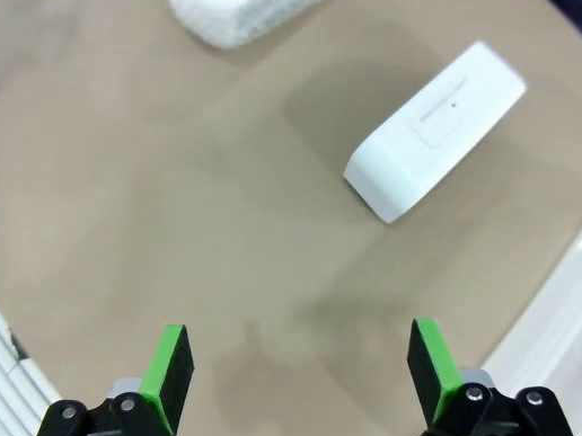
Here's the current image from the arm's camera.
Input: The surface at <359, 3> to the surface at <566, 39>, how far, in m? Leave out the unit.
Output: 0.23
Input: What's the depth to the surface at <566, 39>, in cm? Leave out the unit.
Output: 33
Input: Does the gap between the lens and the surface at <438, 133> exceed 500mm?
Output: No.
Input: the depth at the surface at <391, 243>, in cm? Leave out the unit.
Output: 29
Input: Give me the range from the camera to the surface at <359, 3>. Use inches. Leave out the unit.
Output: 13
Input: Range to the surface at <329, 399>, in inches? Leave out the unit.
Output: 11
